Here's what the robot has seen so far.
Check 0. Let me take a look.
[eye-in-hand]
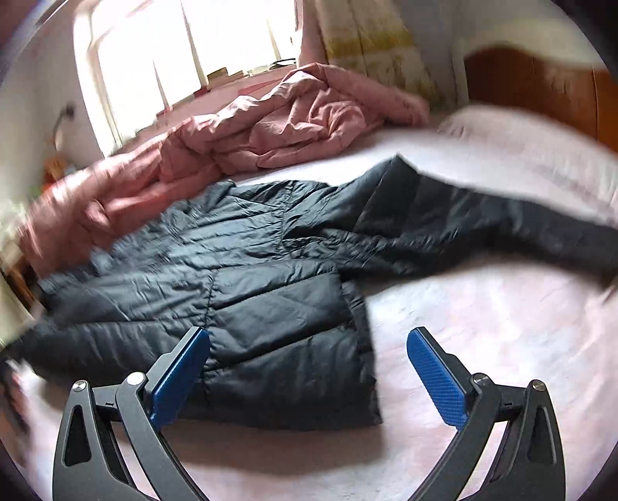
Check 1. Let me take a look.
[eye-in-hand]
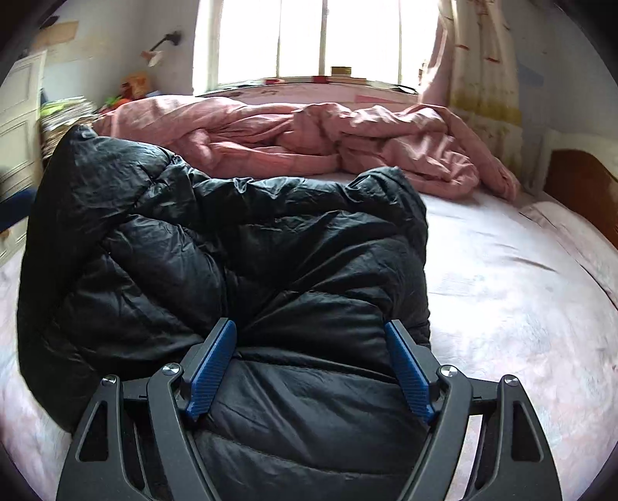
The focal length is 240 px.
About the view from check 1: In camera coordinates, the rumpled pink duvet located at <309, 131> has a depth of 60.7 centimetres.
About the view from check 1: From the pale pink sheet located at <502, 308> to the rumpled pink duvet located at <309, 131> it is 62.3 centimetres.
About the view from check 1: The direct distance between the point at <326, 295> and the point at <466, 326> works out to 19.6 centimetres.
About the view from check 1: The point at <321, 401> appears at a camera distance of 8.2 centimetres.
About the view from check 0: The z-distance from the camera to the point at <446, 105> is 85.2 centimetres.
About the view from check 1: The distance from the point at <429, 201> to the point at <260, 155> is 43.7 centimetres.
